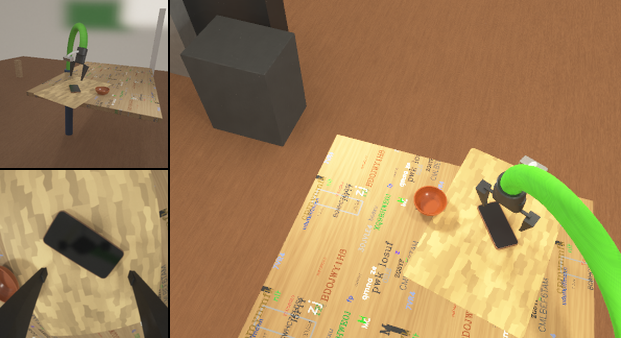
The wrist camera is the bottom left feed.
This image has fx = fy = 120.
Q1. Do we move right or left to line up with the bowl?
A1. Left

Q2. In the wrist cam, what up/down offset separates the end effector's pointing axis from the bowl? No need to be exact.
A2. 3 inches down

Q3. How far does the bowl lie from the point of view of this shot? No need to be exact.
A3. 9 inches

